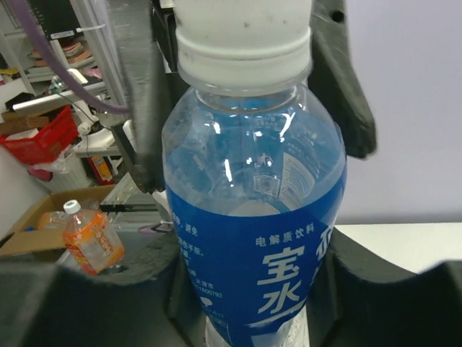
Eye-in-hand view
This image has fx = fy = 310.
the bottle at (93, 242) tip-to-tip length ... 183 millimetres
the cap at (244, 39) vs the bottle at (93, 242) closest ... The cap
3D dist the cap at (244, 39) to the bottle at (93, 242) ... 792 millimetres
